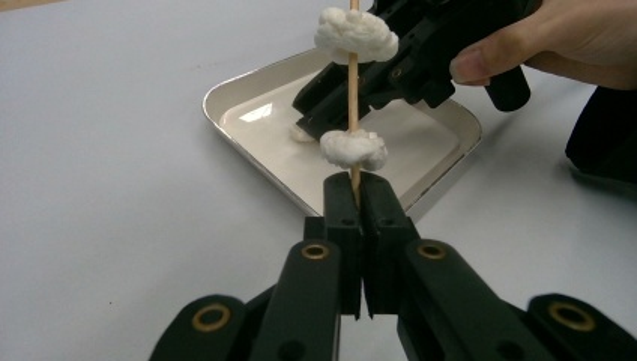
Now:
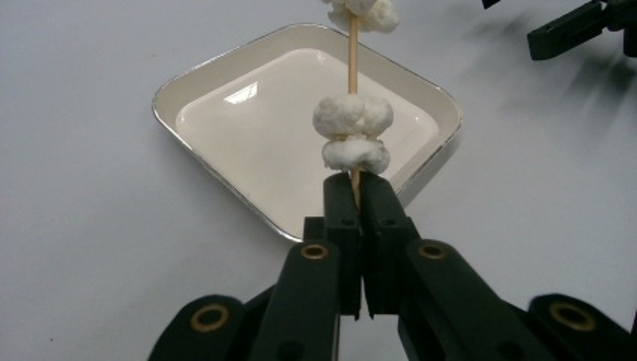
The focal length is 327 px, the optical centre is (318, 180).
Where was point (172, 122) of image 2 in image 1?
[218, 122]
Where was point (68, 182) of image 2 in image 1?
[126, 168]
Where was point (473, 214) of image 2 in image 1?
[493, 215]
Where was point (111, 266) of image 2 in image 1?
[166, 241]
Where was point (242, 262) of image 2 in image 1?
[284, 244]
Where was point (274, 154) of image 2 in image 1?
[310, 154]
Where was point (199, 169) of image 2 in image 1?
[242, 163]
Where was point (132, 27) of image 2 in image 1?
[180, 42]
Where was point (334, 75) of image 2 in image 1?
hidden
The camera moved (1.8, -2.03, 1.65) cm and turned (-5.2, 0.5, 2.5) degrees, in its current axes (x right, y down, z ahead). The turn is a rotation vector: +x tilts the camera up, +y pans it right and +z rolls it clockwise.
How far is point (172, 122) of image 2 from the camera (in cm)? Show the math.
In image 1: (218, 122)
Lens distortion: small
With the camera's turn undone = (218, 122) rotated by (5.2, -0.5, -2.5) degrees = (210, 95)
Disparity in x = 210 - 172 = 38 px
Pixels from centre = 210 - 318 = -108 px
Depth = (focal length * move right - pixels from centre * move ahead) / disparity = (327 * 1.8 - (-108) * 1.65) / 38 = (588.6 - (-178.2)) / 38 = 766.8 / 38 = 20.2 cm
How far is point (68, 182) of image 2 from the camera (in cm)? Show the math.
In image 1: (126, 168)
Lens distortion: small
With the camera's turn undone = (126, 168) rotated by (5.2, -0.5, -2.5) degrees = (120, 147)
Disparity in x = 120 - 68 = 52 px
Pixels from centre = 120 - 318 = -198 px
Depth = (focal length * move right - pixels from centre * move ahead) / disparity = (327 * 1.8 - (-198) * 1.65) / 52 = (588.6 - (-326.7)) / 52 = 915.3 / 52 = 17.6 cm
